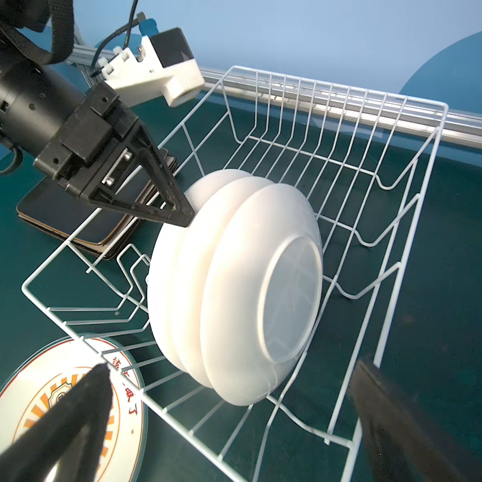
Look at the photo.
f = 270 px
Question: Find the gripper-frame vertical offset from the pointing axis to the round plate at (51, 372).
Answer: 21.6 cm down

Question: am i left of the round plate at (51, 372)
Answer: no

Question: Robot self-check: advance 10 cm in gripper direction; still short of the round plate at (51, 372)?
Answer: yes

